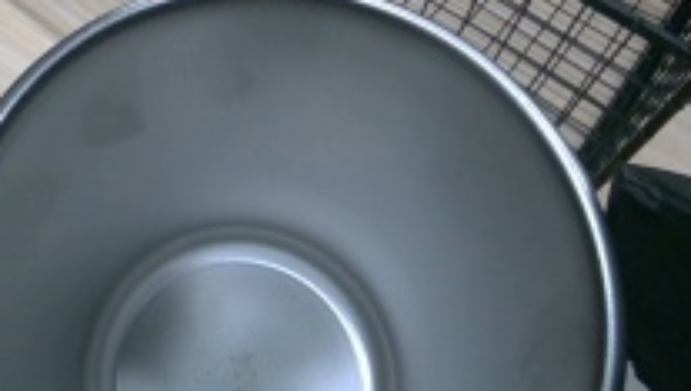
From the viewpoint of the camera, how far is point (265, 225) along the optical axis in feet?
0.382

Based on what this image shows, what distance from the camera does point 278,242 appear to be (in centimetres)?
11.7

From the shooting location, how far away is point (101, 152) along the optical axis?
0.096 meters

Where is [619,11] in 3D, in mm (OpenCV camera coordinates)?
(67, -46, 195)

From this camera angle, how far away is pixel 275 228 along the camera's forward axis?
117 millimetres

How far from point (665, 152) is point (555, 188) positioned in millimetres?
236

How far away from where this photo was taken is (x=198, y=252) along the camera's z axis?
4.50 inches

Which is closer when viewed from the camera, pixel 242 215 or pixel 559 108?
pixel 242 215

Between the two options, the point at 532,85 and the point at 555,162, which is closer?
the point at 555,162

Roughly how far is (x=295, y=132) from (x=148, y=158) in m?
0.022

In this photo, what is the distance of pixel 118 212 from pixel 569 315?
0.060 meters

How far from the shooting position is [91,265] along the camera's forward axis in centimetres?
10.1

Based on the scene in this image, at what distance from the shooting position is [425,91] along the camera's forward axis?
0.325 ft

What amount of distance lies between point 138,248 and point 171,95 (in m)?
0.026

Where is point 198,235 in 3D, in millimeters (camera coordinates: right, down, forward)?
(-23, 6, 114)

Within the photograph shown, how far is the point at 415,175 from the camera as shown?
0.105 metres

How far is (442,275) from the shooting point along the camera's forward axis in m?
0.106

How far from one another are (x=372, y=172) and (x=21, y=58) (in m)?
0.217

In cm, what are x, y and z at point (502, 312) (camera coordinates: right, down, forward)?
(1.9, 1.5, 10.0)
